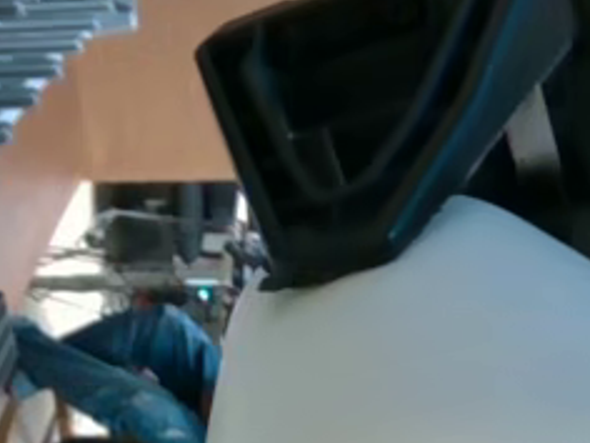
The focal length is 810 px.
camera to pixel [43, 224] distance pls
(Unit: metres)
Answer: 0.769
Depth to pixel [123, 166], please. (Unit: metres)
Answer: 0.934
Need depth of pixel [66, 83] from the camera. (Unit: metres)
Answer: 0.848
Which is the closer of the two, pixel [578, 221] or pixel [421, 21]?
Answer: pixel [421, 21]
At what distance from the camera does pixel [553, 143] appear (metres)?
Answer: 0.182
